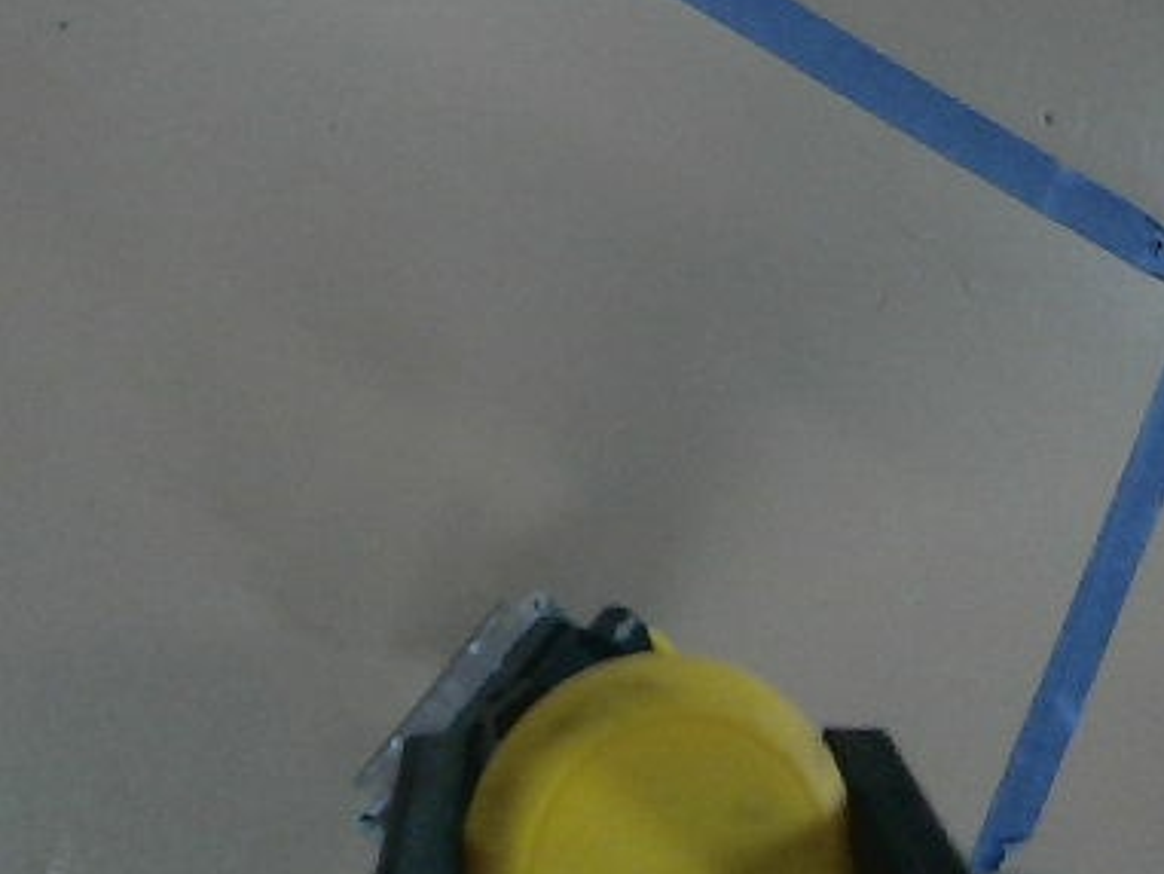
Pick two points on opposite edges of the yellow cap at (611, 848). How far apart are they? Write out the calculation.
Real size ≈ 3.7 cm
Edge pixels: (465, 848), (847, 848)
Size in pixels = 847 − 465 = 382 px
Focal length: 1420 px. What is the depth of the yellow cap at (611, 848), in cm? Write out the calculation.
Depth = focal length × real size ÷ size in pixels = 1420 × 3.7 ÷ 382 = 13.8 cm
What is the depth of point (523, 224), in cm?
23.4
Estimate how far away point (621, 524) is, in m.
0.237
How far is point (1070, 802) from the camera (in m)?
0.255
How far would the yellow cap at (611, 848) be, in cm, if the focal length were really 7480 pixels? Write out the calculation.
Depth = focal length × real size ÷ size in pixels = 7480 × 3.7 ÷ 382 = 72.5 cm
